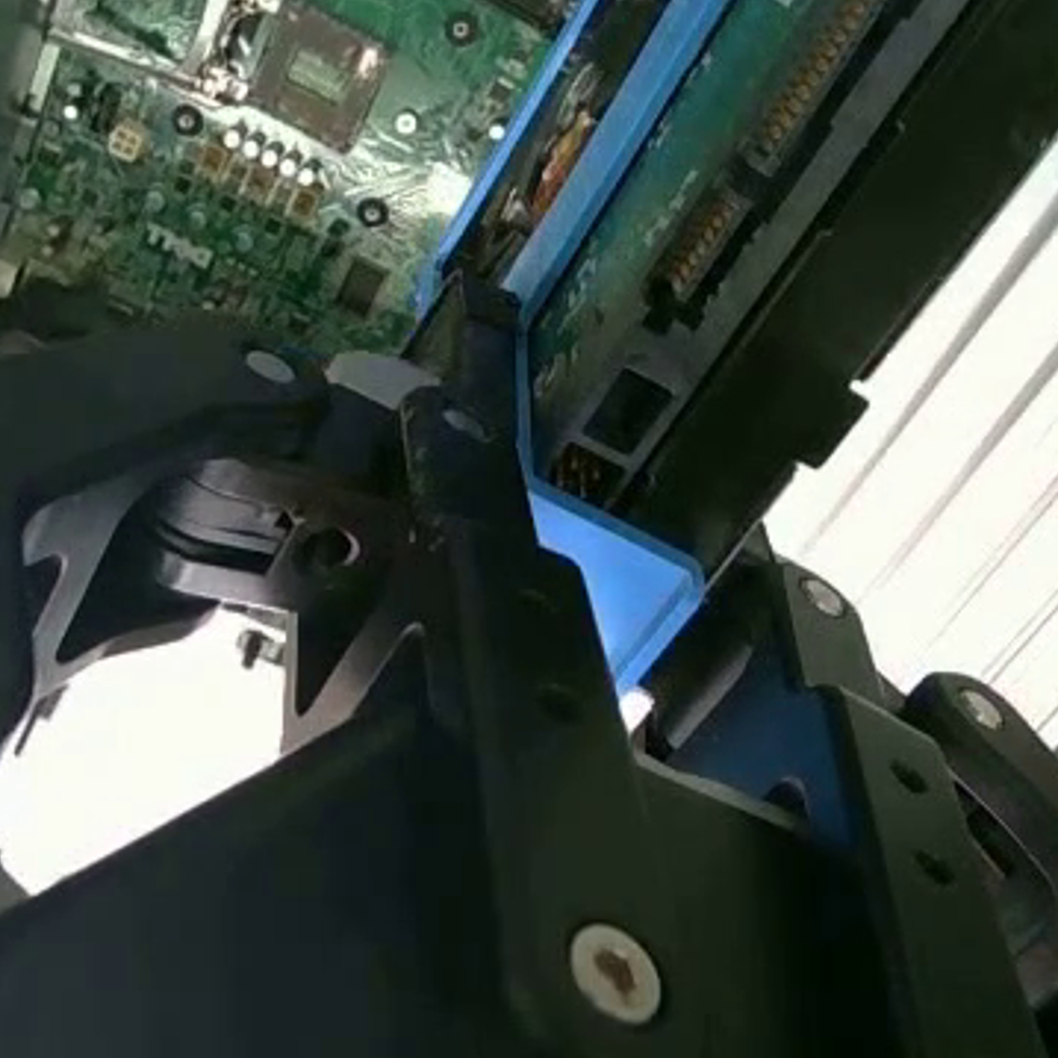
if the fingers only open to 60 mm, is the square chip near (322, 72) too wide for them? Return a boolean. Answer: False
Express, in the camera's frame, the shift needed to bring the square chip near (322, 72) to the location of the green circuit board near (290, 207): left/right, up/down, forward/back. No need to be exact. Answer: Left by 16 mm; down by 43 mm; forward by 25 mm.
